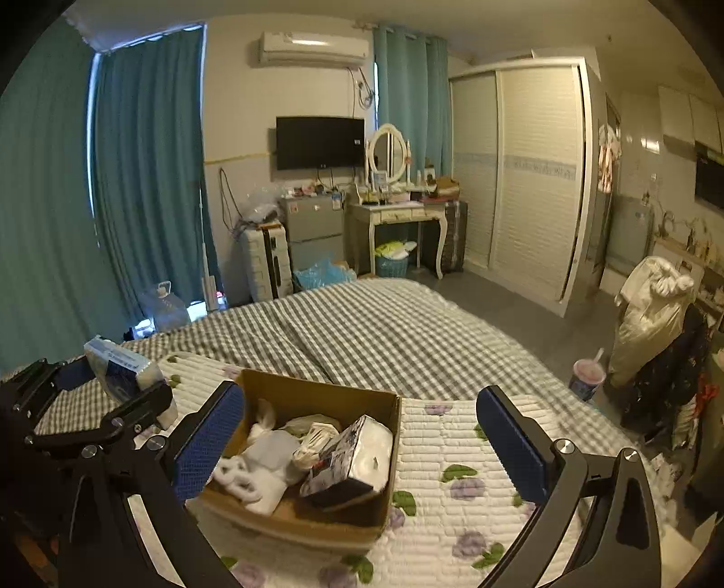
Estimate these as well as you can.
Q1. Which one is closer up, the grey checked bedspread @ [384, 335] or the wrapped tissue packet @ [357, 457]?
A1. wrapped tissue packet

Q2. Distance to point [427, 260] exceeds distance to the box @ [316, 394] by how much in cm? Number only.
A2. 224.4

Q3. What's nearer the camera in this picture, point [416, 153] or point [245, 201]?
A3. point [245, 201]

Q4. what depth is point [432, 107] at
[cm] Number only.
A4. 217.0

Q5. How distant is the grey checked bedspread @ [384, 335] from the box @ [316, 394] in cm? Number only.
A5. 26.4

